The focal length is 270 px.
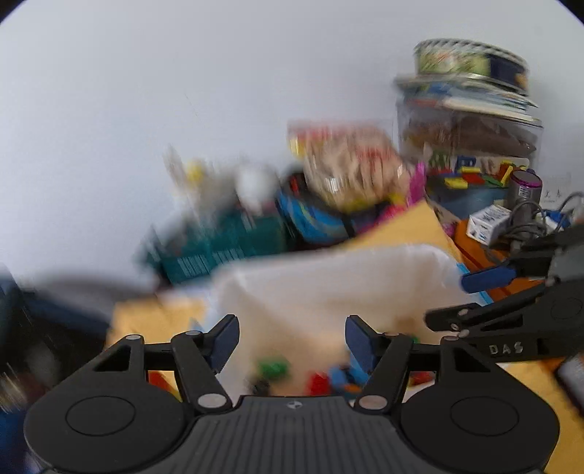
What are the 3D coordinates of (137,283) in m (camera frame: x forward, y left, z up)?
(0.720, 0.461, -0.070)

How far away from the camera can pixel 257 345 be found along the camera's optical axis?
0.338 meters

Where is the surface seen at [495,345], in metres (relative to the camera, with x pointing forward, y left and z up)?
(0.109, -0.108, -0.045)

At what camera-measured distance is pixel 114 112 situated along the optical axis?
0.463m

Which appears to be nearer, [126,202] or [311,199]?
[311,199]

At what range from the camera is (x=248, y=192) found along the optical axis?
53.8 centimetres

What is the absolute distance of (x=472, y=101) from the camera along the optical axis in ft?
1.049

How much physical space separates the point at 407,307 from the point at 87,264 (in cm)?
83.4

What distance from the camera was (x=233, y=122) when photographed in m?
0.547

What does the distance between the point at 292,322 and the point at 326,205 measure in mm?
250

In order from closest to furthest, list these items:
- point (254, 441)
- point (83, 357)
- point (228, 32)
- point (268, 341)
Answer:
point (254, 441) → point (268, 341) → point (228, 32) → point (83, 357)

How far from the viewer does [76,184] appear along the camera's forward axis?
52.3cm

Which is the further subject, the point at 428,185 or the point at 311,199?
the point at 428,185

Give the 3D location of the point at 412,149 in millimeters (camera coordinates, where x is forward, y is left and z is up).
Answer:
(559, -284, 259)

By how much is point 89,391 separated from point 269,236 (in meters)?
0.459

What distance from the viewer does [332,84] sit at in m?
0.530

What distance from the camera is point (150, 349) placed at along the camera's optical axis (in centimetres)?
8.4

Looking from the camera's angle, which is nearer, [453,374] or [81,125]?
[453,374]

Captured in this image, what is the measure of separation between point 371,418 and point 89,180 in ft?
2.481

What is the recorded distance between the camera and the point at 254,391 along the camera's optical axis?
0.291 metres

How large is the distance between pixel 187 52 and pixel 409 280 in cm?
61.7

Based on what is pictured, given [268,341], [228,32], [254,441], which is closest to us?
[254,441]

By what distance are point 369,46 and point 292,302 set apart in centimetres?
60.6
